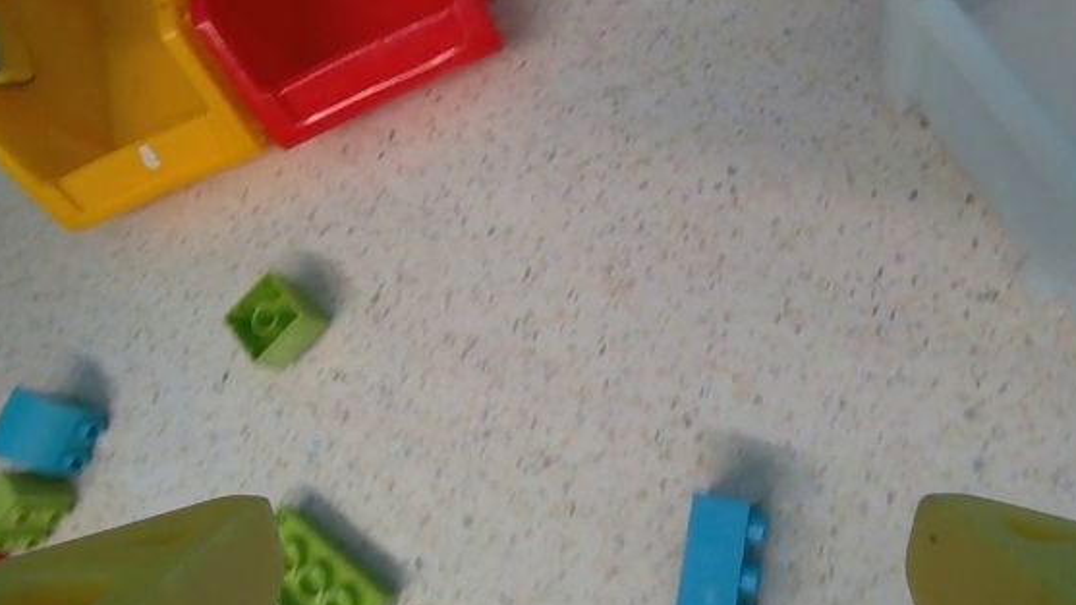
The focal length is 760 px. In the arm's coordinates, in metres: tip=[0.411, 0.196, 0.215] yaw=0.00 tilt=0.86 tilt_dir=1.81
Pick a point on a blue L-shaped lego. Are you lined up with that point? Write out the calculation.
Blue L-shaped lego: pixel (717, 602)
Spot straight below the gripper: (730, 537)
Gap right in the picture ≈ -0.006 m
Gap up in the picture ≈ -0.020 m
Picture right, in the arm's axes = (cos(yaw), sin(yaw)) = (cos(0.00), sin(0.00)) = (1.000, 0.000)
Picture up, in the arm's axes = (-sin(yaw), cos(yaw)) = (0.000, 1.000)
Move = gap right × picture right + gap up × picture up = -0.006 × (1.000, 0.000) + (-0.020) × (0.000, 1.000) = (-0.006, -0.020) m
New position = tip + move = (0.411, 0.196) + (-0.006, -0.020) = (0.405, 0.176) m
Distance to move = √((-0.006)² + (-0.020)²) = 0.021 m
Lined up (within 0.02 m)? 0.021 ≥ 0.02, so no
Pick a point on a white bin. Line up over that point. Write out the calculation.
White bin: pixel (1042, 31)
Spot straight below the gripper: (730, 537)
Gap right in the picture ≈ 0.136 m
Gap up in the picture ≈ 0.187 m
Picture right, in the arm's axes = (cos(yaw), sin(yaw)) = (cos(0.00), sin(0.00)) = (1.000, 0.000)
Picture up, in the arm's axes = (-sin(yaw), cos(yaw)) = (0.000, 1.000)
Move = gap right × picture right + gap up × picture up = 0.136 × (1.000, 0.000) + 0.187 × (0.000, 1.000) = (0.136, 0.187) m
New position = tip + move = (0.411, 0.196) + (0.136, 0.187) = (0.547, 0.383) m
Distance to move = √(0.136² + 0.187²) = 0.231 m
Lined up already (within 0.02 m)? 0.231 ≥ 0.02, so no
